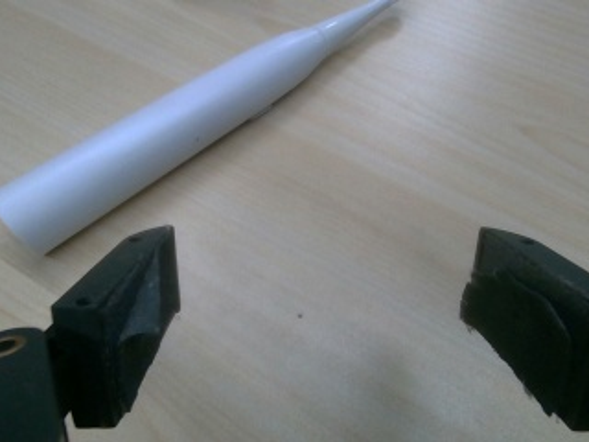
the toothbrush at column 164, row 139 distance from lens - 151mm
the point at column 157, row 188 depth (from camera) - 159mm
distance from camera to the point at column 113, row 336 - 64mm
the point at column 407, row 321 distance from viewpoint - 139mm
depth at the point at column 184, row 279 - 141mm
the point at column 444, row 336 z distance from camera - 138mm
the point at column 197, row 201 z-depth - 158mm
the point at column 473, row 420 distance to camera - 125mm
